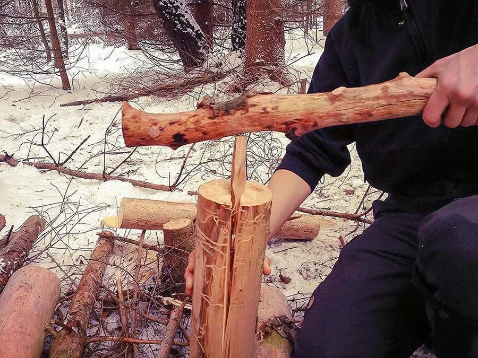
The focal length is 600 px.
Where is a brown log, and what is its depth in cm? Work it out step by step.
Location: (279, 113)
Edge pixels: (124, 132), (432, 92)
Size in the image = √((432 − 124)² + (132 − 92)²) = 311 px
Physical size ≈ 40.0 cm
Depth = focal length × physical size ÷ size in the image = 600 × 40.0 ÷ 311 = 77.2 cm
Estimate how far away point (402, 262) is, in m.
0.97
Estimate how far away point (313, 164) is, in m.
1.03
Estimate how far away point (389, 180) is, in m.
1.01
